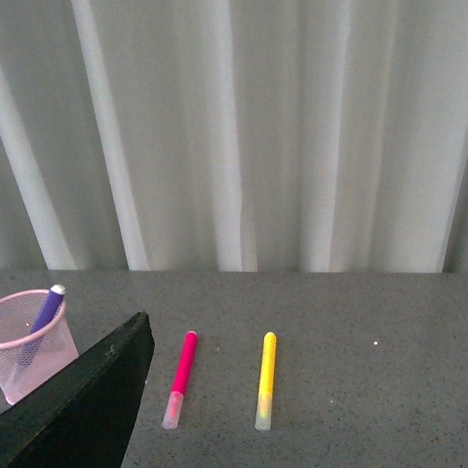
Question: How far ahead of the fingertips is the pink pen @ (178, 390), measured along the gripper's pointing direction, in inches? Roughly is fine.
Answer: Approx. 8 in.

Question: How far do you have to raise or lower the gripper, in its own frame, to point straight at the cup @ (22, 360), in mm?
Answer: 222 mm down.

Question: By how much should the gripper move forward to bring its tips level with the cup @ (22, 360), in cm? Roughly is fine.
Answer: Approx. 19 cm.

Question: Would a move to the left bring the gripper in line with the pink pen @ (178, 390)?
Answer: Yes.

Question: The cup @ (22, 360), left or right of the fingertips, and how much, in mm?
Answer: 254 mm left.

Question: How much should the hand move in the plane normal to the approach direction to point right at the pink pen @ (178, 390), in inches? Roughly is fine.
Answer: 4 in left, then 11 in down.

